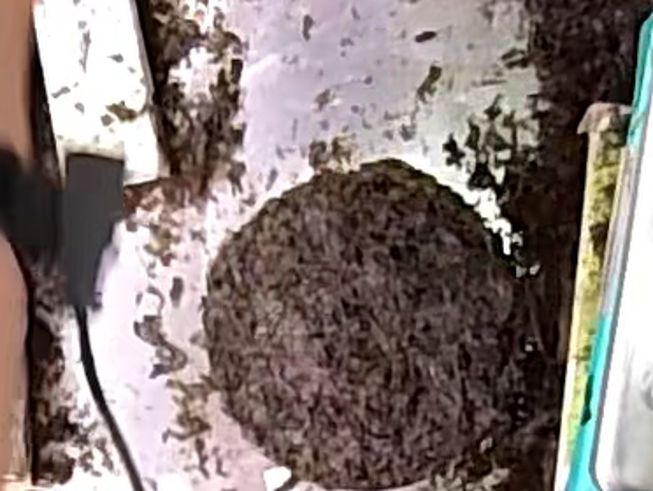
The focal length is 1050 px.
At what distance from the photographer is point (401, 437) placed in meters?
0.668

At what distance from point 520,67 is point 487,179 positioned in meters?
0.078

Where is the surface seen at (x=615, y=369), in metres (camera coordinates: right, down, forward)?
(0.137, 0.059, 0.506)

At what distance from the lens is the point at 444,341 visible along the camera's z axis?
66.9cm

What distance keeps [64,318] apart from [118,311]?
0.040 metres

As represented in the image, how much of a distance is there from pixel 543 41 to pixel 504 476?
28.8 cm

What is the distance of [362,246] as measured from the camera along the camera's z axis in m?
0.679

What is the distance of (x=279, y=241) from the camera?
68.7 centimetres

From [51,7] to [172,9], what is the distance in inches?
3.26

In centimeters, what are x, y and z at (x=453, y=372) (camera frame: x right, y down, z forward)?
(8.0, 8.0, 66.6)

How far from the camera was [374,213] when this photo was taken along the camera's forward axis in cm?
67.9

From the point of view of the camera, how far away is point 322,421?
0.677 m

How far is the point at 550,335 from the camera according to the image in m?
0.681

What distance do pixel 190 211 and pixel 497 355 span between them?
0.230 metres

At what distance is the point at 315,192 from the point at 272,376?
12.3 centimetres

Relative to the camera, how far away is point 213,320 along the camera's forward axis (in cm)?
69.1

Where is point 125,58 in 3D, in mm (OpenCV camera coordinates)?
(-137, -127, 716)

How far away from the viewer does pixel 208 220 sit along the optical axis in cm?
72.5
